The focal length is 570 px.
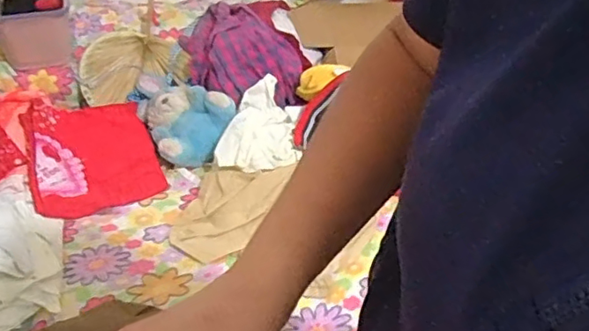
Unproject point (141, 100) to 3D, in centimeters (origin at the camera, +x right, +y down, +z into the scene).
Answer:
(-38.3, -16.2, 143.3)

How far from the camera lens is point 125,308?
1028 mm

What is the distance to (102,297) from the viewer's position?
3.493 ft

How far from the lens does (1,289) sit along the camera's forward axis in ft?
3.278

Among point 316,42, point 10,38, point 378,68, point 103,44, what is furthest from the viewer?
point 316,42

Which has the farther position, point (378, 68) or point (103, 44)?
point (103, 44)

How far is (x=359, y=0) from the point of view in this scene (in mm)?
1807

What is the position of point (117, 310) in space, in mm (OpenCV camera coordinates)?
(-316, 259, 1022)

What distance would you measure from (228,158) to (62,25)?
58.1cm

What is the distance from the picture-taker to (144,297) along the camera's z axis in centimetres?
106.3

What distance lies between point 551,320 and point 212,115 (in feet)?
3.871

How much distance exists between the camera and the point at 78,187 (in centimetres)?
125.8

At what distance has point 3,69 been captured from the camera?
57.20 inches

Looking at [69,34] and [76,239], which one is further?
[69,34]

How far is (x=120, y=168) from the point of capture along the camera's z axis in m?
1.307

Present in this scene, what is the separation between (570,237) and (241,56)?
1.159m

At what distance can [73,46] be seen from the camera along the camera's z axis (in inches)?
58.60

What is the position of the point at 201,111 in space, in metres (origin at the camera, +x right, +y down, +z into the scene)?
(-0.218, -0.127, 1.342)

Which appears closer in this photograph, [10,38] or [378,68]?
[378,68]

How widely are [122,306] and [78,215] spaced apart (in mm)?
279

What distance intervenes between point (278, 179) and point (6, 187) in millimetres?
567

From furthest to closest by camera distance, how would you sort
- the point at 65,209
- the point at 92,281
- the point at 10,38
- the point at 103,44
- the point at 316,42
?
the point at 316,42 > the point at 103,44 > the point at 10,38 > the point at 65,209 > the point at 92,281

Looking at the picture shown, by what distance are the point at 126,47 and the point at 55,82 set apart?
0.649 feet
